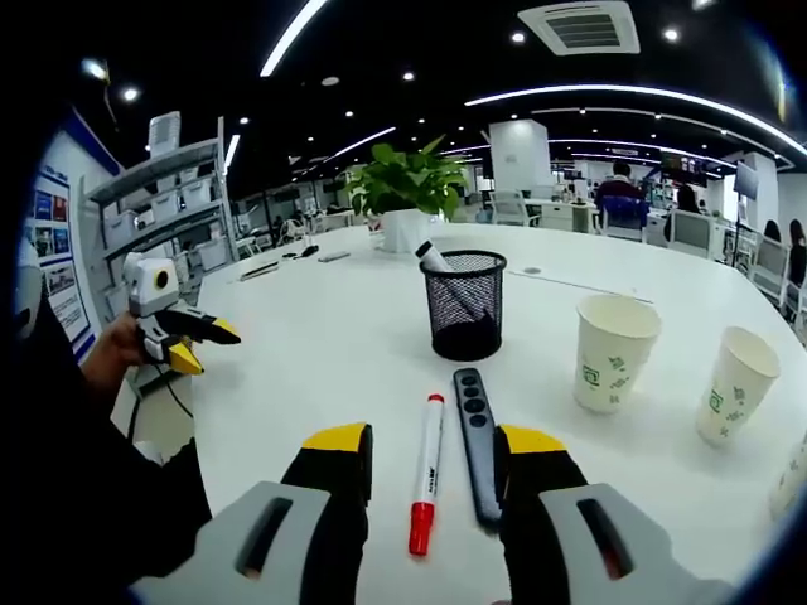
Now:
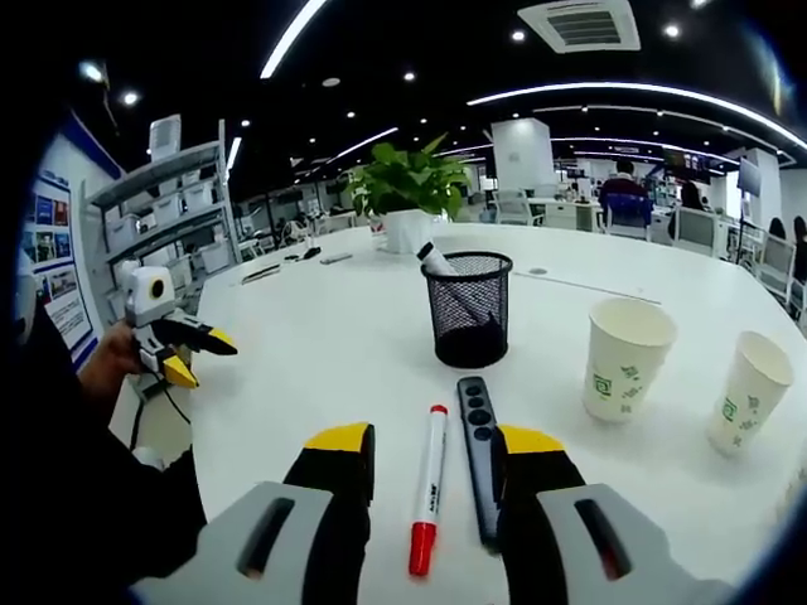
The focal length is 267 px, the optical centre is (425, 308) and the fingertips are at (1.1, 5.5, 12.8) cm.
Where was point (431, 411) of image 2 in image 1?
[428, 400]
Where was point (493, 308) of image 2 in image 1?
[488, 303]
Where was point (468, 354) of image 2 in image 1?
[464, 348]
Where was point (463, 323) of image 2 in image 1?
[459, 317]
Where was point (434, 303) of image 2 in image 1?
[431, 298]
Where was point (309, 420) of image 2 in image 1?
[307, 416]
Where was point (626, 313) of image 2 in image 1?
[612, 307]
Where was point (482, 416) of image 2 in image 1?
[477, 405]
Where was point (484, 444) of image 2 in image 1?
[480, 432]
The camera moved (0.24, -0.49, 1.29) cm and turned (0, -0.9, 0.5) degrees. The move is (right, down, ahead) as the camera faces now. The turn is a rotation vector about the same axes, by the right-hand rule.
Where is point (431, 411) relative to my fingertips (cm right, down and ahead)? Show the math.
Same point in image 1: (428, 400)
Lens distortion: too large to triangulate
Depth by eye ~ 19.7 cm
Right of the camera ~ 0.4 cm
Down from the camera ~ 8.0 cm
Offset = (right, down, depth) - fingertips = (0.4, 8.0, 19.7) - (1.1, 5.5, 12.8) = (-0.7, 2.5, 6.9) cm
Between the fingers? no
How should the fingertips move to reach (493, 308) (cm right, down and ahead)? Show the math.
Same point in image 1: (488, 303)
Lens distortion: small
Without the rotation = (488, 303) rotated by (0, 0.9, -0.5) degrees = (492, 302)
Disparity in y = 302 - 308 = -6 px, too small to triangulate
Depth by eye ~ 23.8 cm
Right of the camera = (x - centre x) * depth / focal length = (493 - 425) * 23.8 / 267 = 6.1 cm
Down from the camera = (y - centre y) * depth / focal length = (308 - 308) * 23.8 / 267 = 0.0 cm
Offset = (right, down, depth) - fingertips = (6.1, 0.0, 23.8) - (1.1, 5.5, 12.8) = (5.0, -5.5, 11.0) cm
Between the fingers? no
